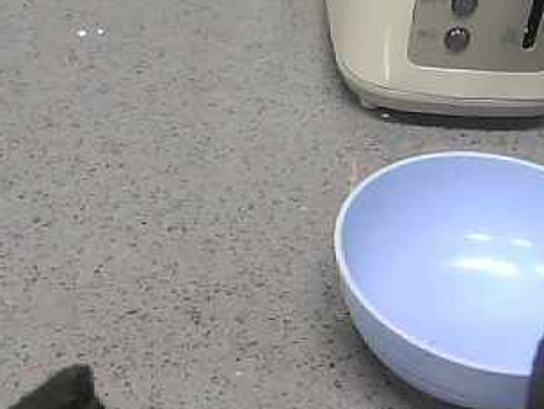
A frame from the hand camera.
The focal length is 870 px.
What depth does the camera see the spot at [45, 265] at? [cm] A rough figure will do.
It's about 42 cm away.
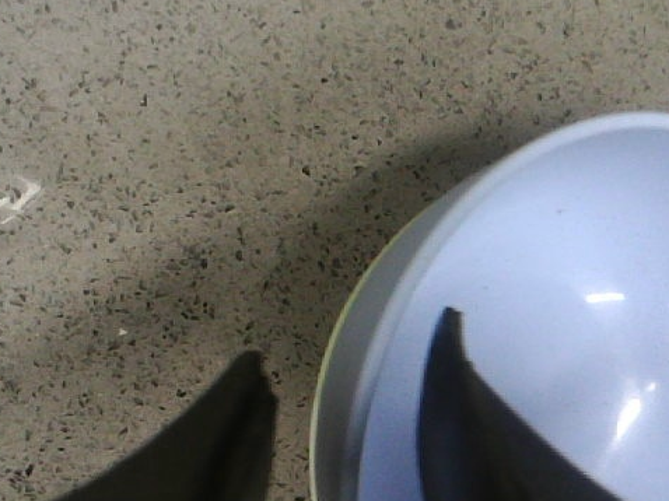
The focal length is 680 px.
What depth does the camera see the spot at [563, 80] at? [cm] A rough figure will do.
It's about 22 cm away.
